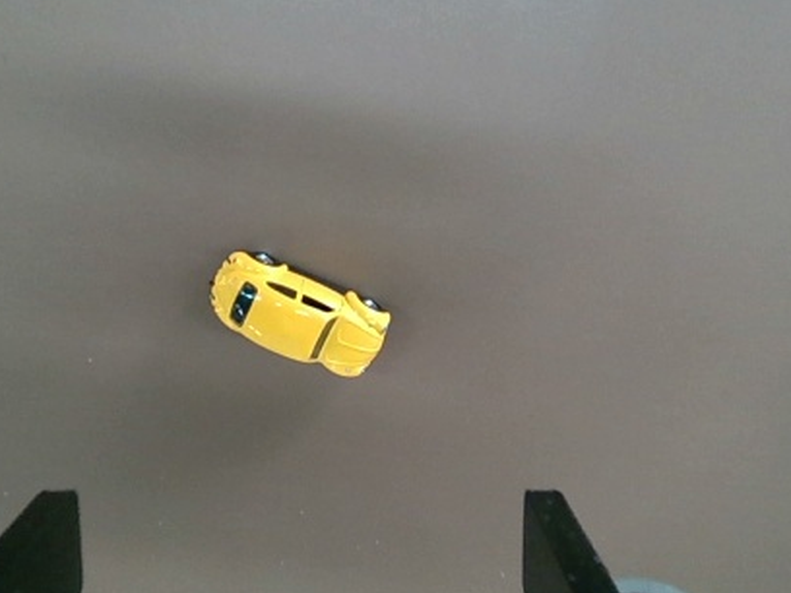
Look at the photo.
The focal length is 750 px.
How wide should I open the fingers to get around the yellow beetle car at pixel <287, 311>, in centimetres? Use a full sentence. The yellow beetle car at pixel <287, 311> is roughly 4.7 centimetres across.
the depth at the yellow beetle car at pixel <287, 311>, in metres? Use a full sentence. The range from the camera to the yellow beetle car at pixel <287, 311> is 0.421 metres.
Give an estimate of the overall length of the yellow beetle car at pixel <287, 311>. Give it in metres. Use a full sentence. From one end to the other, the yellow beetle car at pixel <287, 311> is roughly 0.104 metres.
